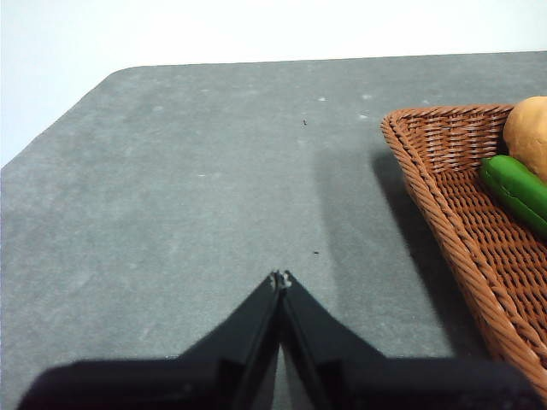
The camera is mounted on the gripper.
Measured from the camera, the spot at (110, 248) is 31.6 cm away.
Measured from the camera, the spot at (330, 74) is 65.4 cm away.
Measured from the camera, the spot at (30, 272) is 29.7 cm away.
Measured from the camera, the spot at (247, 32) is 69.5 cm away.
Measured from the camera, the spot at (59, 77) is 72.4 cm away.
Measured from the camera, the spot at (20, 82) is 72.0 cm away.
